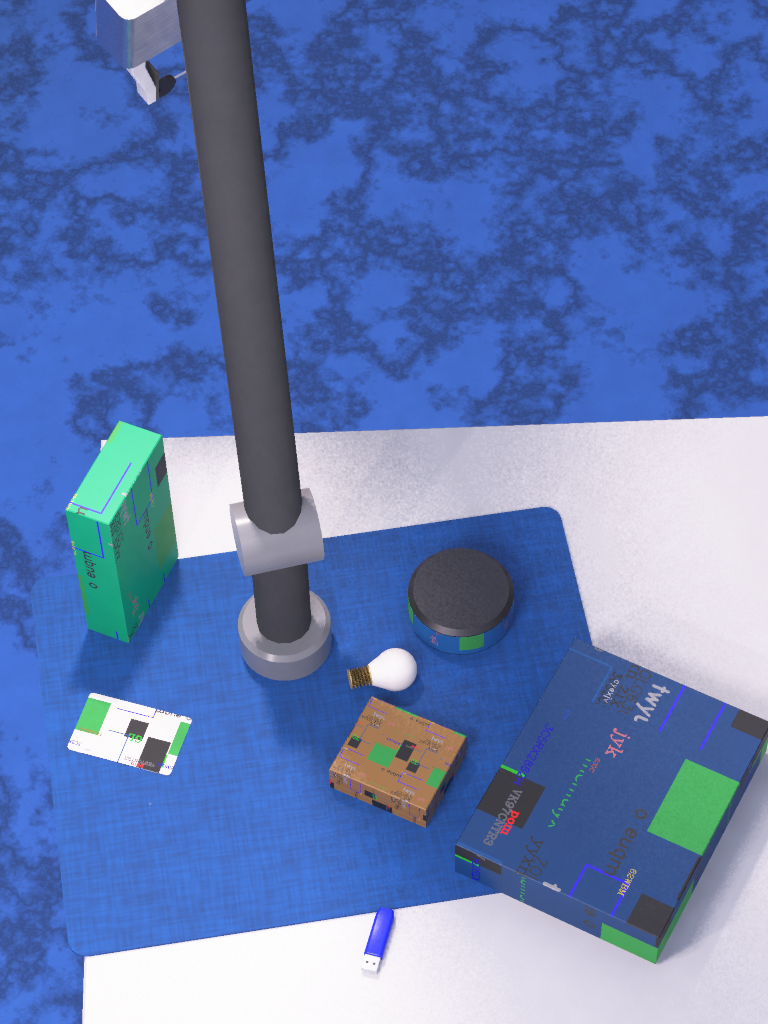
- distance pixel (647, 924) to the card at (129, 734): 0.44 metres.
- d(the bulb at (386, 671), the box at (612, 799)): 0.21 metres.
- the can at (460, 601) camera range: 2.19 metres.
- measured depth of pixel (153, 548): 2.19 metres.
- the bulb at (386, 671) camera range: 2.16 metres.
- the card at (129, 734) depth value: 2.16 metres.
